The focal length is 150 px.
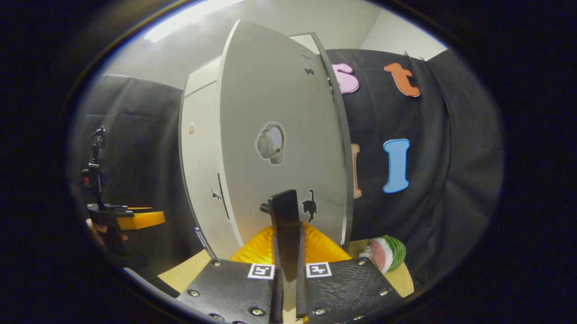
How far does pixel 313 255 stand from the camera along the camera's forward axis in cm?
8.0

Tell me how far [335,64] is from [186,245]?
4.985 feet

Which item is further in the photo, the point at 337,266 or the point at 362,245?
the point at 362,245

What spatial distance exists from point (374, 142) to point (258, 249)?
0.673 m

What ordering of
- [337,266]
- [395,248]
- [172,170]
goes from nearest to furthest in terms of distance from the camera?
[337,266] < [395,248] < [172,170]

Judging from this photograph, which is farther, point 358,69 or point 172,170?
point 172,170

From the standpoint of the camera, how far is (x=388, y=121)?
0.523 m

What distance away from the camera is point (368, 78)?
19.56 inches

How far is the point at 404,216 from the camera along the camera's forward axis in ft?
1.919

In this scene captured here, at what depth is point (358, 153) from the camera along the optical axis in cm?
62.1

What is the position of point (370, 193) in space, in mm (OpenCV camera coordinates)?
(415, 159, 644)

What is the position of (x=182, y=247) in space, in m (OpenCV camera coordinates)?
(-0.727, 0.632, 0.623)

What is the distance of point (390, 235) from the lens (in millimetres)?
643

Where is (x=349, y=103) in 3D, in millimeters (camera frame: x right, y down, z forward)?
(277, -329, 572)

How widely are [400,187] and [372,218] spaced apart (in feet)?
0.832

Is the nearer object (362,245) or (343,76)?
(343,76)

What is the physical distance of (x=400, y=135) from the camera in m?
0.515

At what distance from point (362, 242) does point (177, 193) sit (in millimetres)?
1198

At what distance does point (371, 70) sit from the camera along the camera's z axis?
47.3cm

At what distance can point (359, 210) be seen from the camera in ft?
2.254

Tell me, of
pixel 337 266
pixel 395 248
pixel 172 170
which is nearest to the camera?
pixel 337 266

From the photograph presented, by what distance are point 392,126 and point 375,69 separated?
348mm

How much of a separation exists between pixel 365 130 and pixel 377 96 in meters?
0.208
